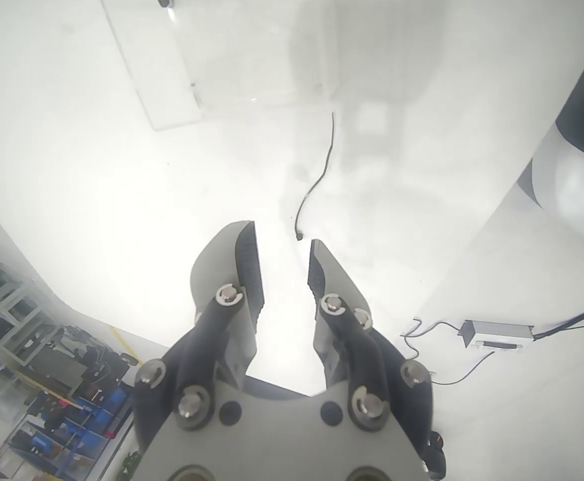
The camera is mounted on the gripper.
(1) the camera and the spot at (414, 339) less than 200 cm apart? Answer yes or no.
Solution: Yes
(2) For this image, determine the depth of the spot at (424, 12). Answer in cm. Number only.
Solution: 10.2
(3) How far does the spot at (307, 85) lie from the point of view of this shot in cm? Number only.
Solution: 13.3
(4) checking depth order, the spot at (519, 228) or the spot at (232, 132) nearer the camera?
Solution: spot at (232, 132)
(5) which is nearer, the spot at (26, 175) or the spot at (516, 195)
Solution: spot at (26, 175)
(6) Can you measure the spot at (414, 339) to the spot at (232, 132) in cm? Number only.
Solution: 146.3
